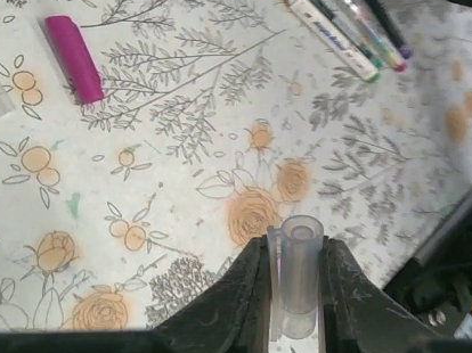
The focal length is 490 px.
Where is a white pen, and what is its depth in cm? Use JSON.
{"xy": [303, 9], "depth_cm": 33.9}
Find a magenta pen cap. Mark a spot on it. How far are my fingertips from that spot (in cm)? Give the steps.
Where the fingertips would meet: pixel (300, 250), depth ≈ 14.9 cm
Magenta pen cap: pixel (62, 29), depth ≈ 23.0 cm
Ahead = object depth − fingertip depth = 23.0 − 14.9 = 8.1 cm
Right of the fingertips ≈ -11.4 cm
Down from the fingertips ≈ -9.4 cm
Distance = √(ahead² + right² + down²) = √(8.1² + (-11.4)² + (-9.4)²) = 16.9 cm
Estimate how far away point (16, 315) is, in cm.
21.6
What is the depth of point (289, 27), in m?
0.340
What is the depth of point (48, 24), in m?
0.228
